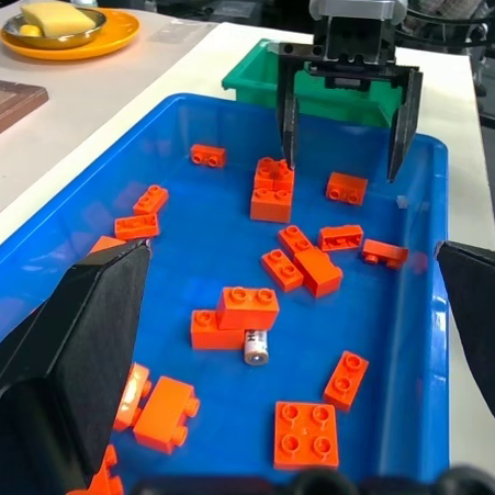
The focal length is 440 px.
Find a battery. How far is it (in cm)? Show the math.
Pixel: (255, 338)
Endpoints: (256, 330), (256, 364)
Size in pixels = 364 - 330 = 34 px
Real size: about 1.9 cm
Distance = focal length * real size / size in pixels = 440 * 1.9 / 34 = 24.6 cm
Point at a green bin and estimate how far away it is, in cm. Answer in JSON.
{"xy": [370, 105], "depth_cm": 34.2}
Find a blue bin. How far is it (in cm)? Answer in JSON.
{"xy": [386, 314], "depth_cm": 27.5}
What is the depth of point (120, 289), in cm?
8.3
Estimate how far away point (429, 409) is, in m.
0.172
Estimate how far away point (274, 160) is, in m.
0.383
